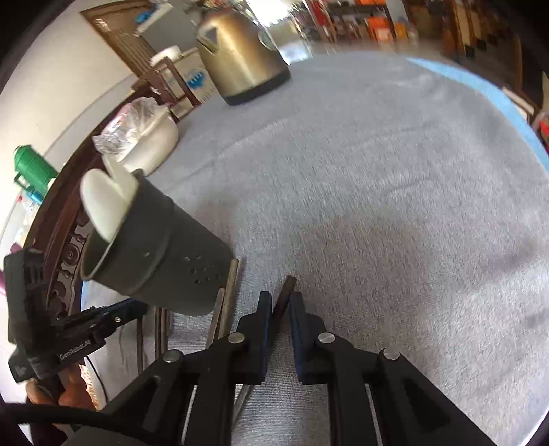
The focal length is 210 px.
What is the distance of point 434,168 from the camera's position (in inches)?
5.13

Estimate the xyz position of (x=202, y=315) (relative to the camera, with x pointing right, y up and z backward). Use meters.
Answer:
(-0.060, -0.060, -0.155)

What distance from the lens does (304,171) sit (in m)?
0.186

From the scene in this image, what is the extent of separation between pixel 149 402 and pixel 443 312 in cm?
14.8

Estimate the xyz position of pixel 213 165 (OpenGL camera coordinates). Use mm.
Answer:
(-85, 102, -261)

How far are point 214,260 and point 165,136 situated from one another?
1.186 ft

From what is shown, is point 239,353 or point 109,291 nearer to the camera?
point 239,353

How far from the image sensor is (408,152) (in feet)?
0.484

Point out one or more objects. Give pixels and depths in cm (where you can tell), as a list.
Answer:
- dark chopstick (287, 295)
- green jug (33, 168)
- spoons (103, 202): 7.5 cm

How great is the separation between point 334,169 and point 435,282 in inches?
4.82

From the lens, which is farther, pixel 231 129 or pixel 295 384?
pixel 231 129

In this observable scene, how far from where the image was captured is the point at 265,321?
0.095 m

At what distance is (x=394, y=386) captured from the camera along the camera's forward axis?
0.050 metres

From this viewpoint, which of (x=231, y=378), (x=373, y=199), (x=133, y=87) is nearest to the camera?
(x=231, y=378)

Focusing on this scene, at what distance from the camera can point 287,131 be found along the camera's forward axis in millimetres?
231

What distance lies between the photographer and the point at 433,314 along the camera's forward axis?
0.092m

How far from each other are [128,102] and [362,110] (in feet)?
2.560

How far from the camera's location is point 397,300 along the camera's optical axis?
0.107m
